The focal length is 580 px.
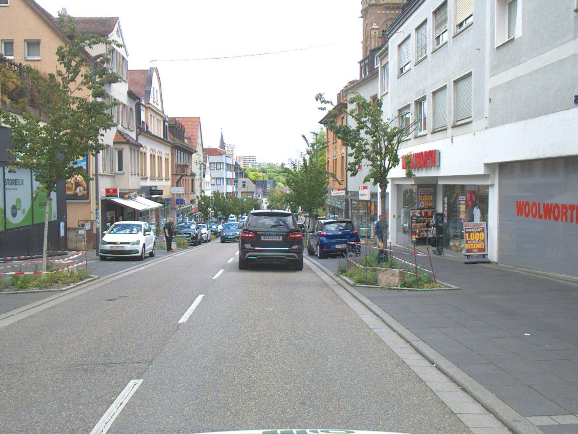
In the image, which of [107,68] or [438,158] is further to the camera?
[438,158]

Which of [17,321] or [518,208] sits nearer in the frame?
[17,321]

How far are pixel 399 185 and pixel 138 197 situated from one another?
61.2 feet

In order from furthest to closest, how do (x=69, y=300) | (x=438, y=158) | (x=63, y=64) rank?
(x=438, y=158) → (x=63, y=64) → (x=69, y=300)

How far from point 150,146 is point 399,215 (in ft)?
80.6

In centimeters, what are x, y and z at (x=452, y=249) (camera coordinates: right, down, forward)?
(593, 111, 2124)

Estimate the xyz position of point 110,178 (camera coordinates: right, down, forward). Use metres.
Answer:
(-10.47, -2.17, 34.08)

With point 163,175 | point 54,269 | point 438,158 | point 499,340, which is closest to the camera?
point 499,340

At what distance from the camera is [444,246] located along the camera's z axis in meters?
22.0

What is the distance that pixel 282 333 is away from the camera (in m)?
7.68

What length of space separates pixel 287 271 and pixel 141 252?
797 cm

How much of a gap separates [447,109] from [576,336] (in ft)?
47.2

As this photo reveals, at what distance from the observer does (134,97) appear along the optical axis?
40.3 metres

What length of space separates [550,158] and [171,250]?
2010cm

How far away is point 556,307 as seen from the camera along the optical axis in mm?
9344

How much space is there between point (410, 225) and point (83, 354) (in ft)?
80.4

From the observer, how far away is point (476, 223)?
17580mm

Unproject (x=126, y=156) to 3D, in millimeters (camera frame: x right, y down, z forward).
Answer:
(-9863, -3496, 35206)

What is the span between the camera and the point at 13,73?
1945 centimetres

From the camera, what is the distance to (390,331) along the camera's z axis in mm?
8042

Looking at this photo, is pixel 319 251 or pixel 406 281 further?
pixel 319 251

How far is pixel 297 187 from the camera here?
114 feet

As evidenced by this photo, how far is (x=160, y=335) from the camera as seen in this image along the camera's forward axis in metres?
7.56
